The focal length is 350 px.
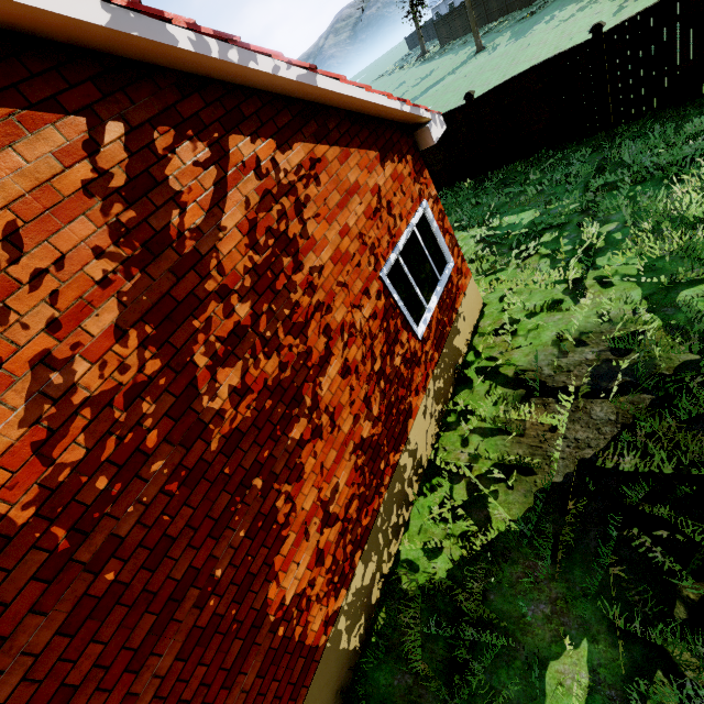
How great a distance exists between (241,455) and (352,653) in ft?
10.6

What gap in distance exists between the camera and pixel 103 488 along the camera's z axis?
101 inches

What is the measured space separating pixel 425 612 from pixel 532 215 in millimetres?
9097

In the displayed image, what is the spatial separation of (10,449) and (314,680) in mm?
3993

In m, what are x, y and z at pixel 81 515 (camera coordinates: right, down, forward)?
(-1.90, 1.15, 2.47)

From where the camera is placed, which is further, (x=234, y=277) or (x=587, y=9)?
(x=587, y=9)

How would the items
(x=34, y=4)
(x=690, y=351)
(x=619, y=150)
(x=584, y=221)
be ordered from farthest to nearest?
(x=619, y=150), (x=584, y=221), (x=690, y=351), (x=34, y=4)

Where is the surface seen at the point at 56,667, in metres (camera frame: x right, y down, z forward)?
(-1.97, 2.11, 2.35)

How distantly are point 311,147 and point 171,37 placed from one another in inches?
67.7

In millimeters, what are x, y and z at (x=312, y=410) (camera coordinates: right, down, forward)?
(-453, 682, 4082)

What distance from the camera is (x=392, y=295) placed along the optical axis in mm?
5285

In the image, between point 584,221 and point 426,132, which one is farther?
point 584,221

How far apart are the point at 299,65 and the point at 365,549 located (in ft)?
19.2

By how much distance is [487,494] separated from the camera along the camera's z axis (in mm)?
5086

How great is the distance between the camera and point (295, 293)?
3928 mm

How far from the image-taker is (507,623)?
4.03 m

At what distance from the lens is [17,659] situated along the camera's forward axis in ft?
7.27

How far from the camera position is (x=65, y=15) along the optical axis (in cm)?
223

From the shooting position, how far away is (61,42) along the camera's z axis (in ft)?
7.94

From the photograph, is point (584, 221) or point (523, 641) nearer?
point (523, 641)

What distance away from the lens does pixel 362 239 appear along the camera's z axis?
4.81 metres

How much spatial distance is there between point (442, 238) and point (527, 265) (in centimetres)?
272

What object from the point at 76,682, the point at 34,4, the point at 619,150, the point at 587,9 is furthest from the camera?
the point at 587,9
